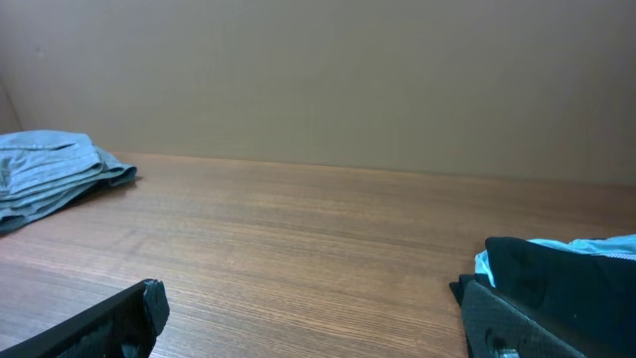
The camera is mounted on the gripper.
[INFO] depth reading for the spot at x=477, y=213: 0.472 m
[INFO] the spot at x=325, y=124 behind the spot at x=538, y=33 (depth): 0.154 m
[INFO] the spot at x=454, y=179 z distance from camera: 0.572 m
